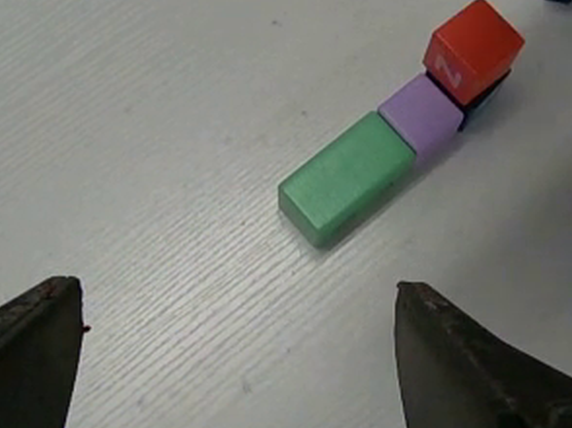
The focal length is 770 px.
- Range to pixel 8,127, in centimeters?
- 39.0cm
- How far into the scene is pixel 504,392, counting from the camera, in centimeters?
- 9.0cm
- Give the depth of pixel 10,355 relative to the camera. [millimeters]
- 108mm
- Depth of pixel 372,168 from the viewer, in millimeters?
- 351mm
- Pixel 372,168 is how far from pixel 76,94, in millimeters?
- 160mm
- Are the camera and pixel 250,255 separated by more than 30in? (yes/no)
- No
